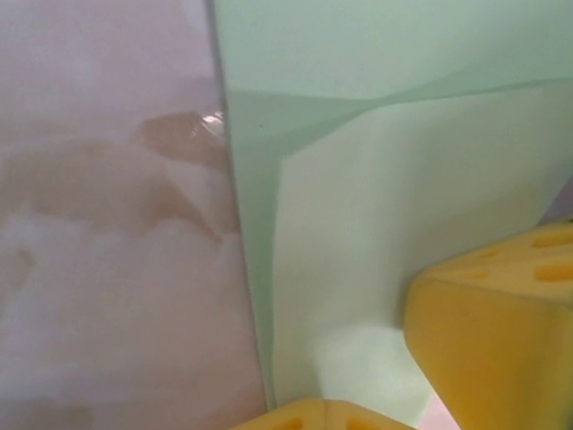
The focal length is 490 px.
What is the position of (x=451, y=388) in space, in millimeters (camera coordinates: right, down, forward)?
(28, 29, 80)

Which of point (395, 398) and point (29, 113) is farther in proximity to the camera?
point (395, 398)

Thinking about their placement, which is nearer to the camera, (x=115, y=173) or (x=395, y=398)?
(x=115, y=173)

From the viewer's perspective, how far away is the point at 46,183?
7.0 cm

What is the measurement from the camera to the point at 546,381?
0.187 ft

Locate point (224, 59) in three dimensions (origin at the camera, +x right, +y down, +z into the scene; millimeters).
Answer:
(-9, -23, 75)

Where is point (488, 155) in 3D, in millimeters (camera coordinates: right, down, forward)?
(39, -12, 93)

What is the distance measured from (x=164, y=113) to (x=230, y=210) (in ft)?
0.058

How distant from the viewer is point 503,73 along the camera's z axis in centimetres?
9.1

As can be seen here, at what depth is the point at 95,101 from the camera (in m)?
0.070

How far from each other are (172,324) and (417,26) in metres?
0.064

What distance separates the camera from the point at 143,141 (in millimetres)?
73

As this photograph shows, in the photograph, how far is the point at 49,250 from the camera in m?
0.072

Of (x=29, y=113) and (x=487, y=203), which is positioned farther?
(x=487, y=203)

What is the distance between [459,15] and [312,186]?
0.040 meters

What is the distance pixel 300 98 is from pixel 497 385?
0.172 feet

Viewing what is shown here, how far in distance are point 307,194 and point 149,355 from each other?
37 mm

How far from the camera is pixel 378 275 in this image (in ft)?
0.294

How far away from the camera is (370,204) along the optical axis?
0.086 m

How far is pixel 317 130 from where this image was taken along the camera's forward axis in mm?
81

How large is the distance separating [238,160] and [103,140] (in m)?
0.020
